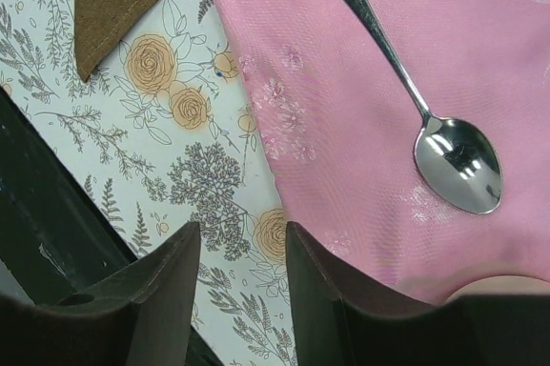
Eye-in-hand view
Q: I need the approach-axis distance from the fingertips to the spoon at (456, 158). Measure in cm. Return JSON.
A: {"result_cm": 5.0}
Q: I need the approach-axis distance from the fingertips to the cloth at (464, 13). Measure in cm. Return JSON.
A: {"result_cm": 10.4}
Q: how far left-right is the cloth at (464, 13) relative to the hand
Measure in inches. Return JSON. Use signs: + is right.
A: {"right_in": 4.4}
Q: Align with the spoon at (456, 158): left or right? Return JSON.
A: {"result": "right"}
